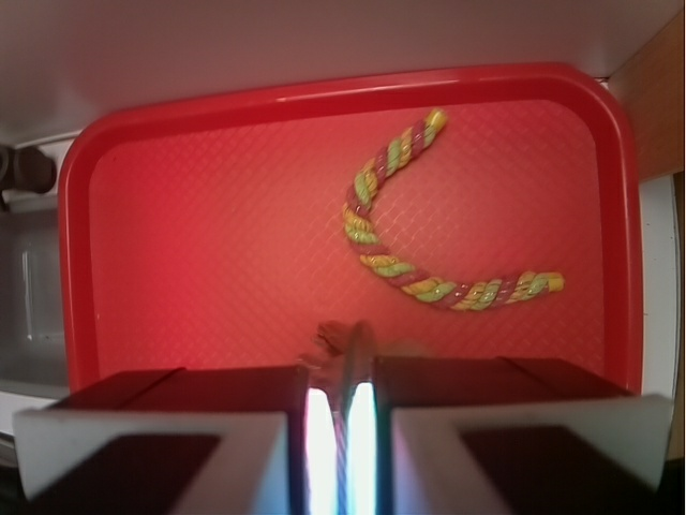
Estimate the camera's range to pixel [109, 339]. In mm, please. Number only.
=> 282
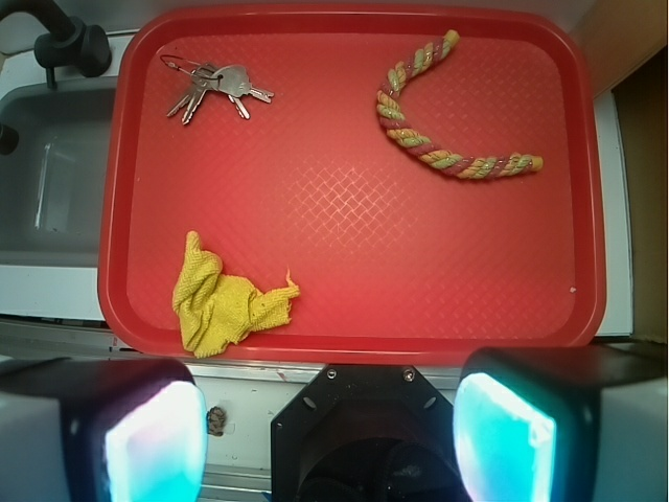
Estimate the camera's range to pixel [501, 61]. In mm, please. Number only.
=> 298
